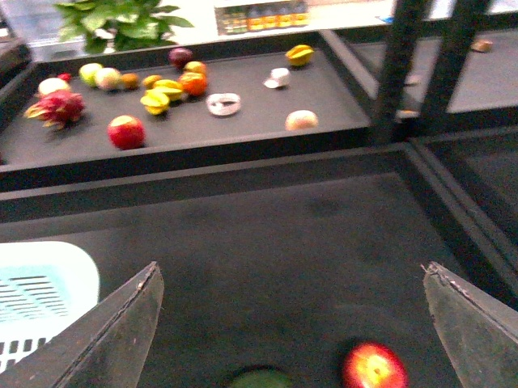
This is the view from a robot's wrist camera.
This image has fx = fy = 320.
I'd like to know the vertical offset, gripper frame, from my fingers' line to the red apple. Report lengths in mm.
down by 314 mm

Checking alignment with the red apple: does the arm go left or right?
right

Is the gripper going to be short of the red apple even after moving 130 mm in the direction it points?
yes

